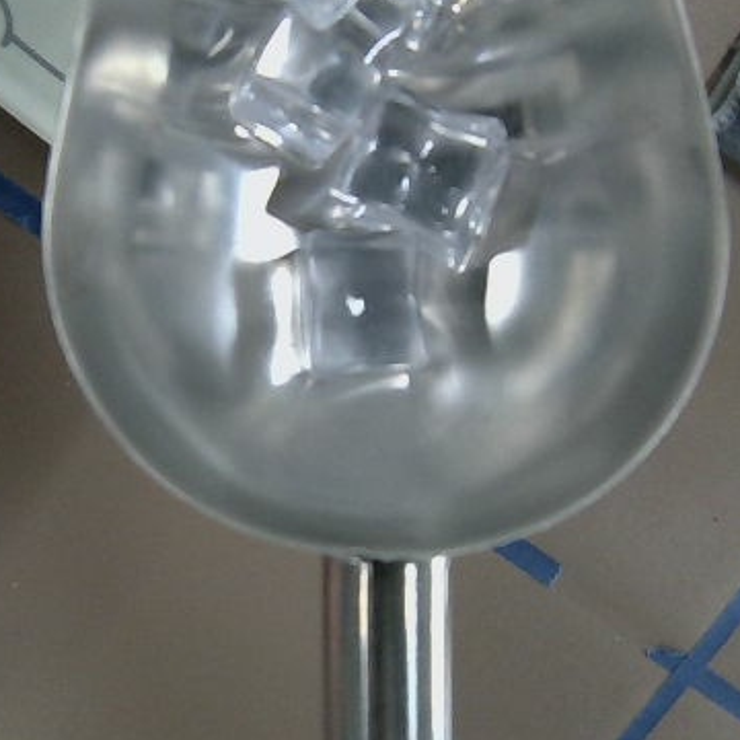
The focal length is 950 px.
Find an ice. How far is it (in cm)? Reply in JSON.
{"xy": [362, 321], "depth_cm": 13.8}
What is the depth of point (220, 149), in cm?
14.3
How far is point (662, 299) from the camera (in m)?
0.191
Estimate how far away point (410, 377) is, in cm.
13.6
